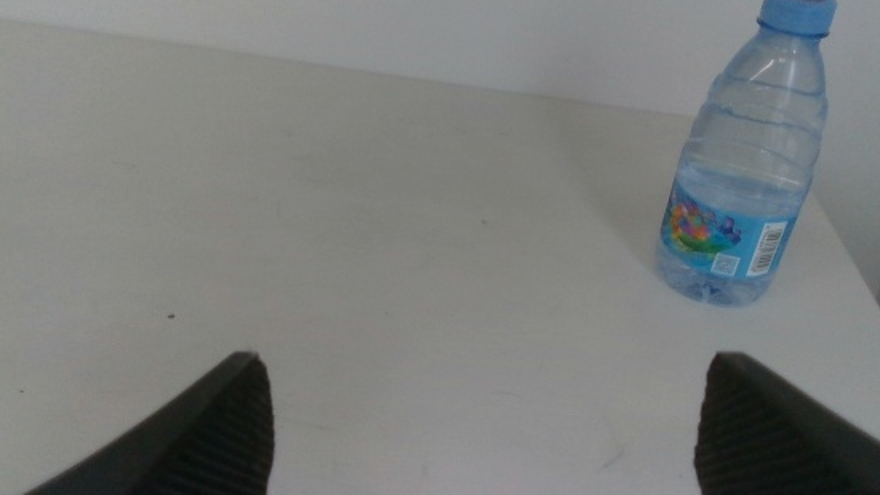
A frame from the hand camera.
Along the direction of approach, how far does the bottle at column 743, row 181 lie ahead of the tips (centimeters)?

roughly 24.4 cm

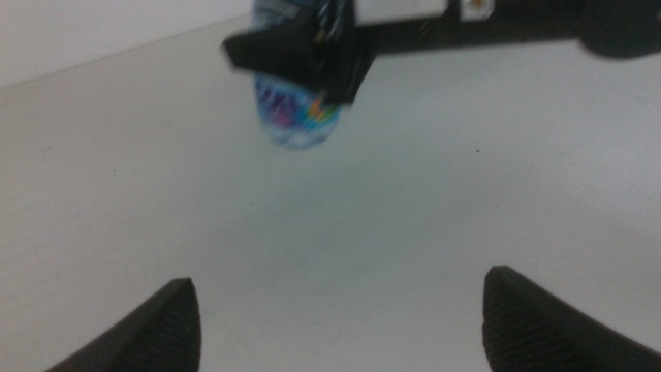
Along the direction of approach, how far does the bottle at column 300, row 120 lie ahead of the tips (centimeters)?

roughly 23.3 cm

